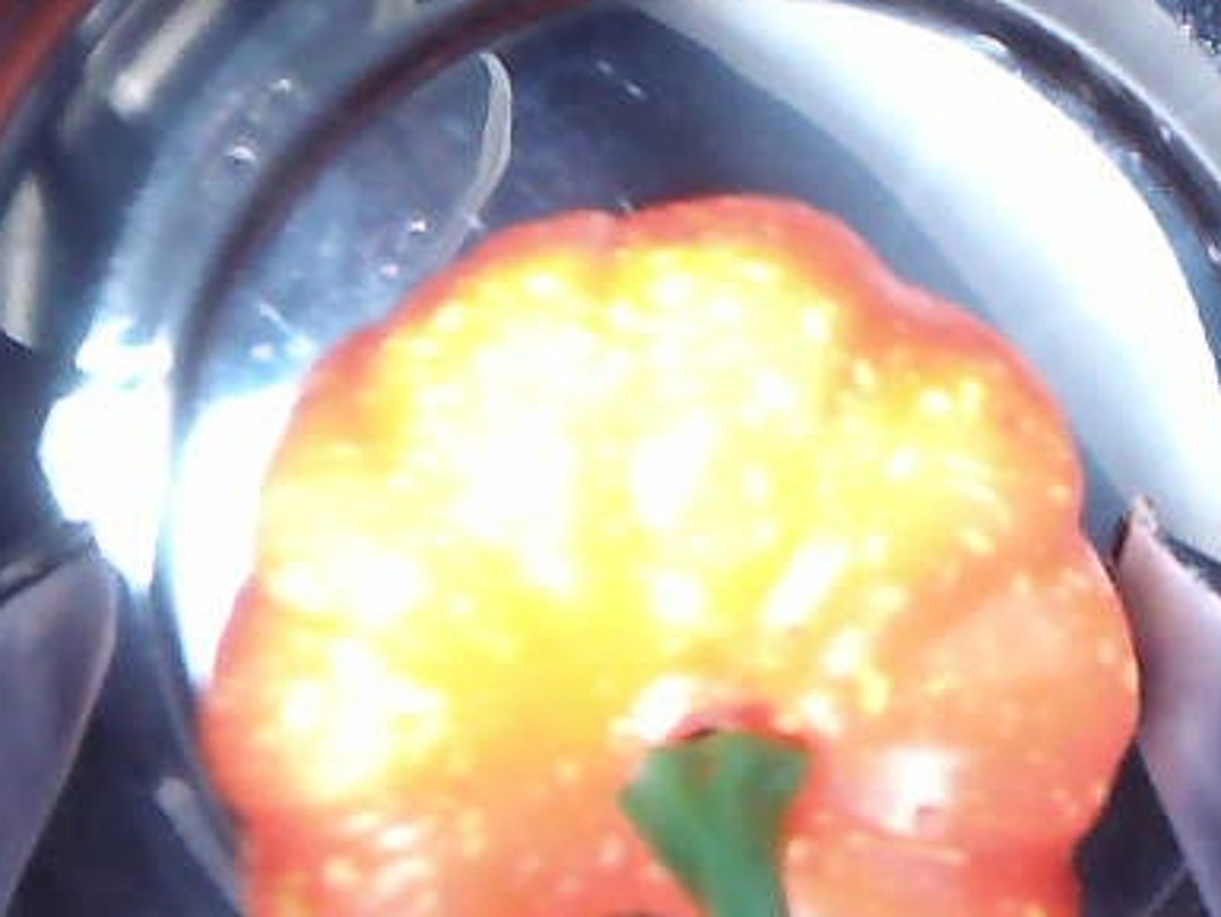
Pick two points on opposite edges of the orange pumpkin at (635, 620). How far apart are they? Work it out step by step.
Physical size ≈ 6.5 cm
Endpoints: (226, 620), (1127, 620)
Apparent size = 1127 - 226 = 901 px
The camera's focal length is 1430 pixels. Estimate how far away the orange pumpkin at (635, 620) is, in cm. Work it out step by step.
Distance from the camera = focal length * physical size / apparent size = 1430 * 6.5 / 901 = 10.3 cm
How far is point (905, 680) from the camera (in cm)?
9.8
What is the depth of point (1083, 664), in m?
0.100
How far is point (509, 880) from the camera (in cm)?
9.9
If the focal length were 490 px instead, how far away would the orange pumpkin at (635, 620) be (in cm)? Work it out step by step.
Distance from the camera = focal length * physical size / apparent size = 490 * 6.5 / 901 = 3.5 cm
